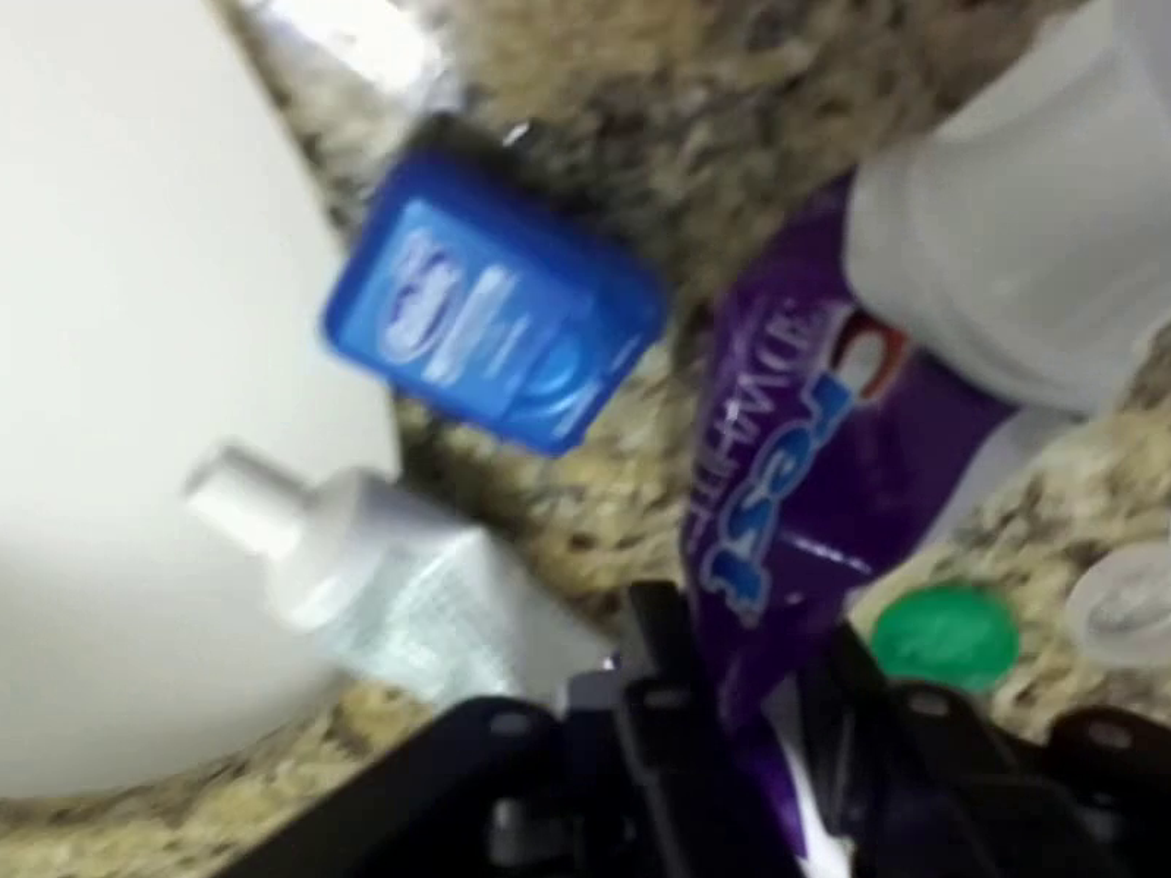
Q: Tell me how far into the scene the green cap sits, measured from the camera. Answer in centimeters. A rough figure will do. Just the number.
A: 25
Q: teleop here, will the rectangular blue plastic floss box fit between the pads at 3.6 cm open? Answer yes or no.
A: No.
